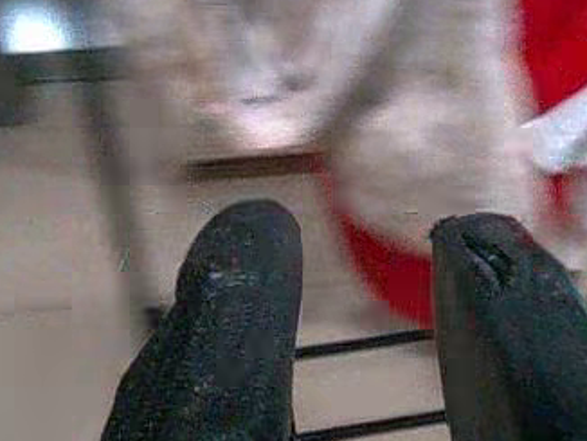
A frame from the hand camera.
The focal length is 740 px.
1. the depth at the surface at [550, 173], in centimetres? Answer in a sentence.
From the lens, the surface at [550, 173] is about 61.7 cm away.
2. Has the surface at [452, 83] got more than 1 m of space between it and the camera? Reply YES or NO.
NO
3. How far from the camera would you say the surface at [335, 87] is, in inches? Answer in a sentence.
Relative to the camera, the surface at [335, 87] sits at a depth of 22.9 in.
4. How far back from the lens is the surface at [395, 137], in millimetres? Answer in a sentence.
The surface at [395, 137] sits 632 mm from the camera.
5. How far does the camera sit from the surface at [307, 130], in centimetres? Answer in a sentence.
The camera sees the surface at [307, 130] at a depth of 59.7 cm.
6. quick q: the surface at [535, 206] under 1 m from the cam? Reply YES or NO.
YES
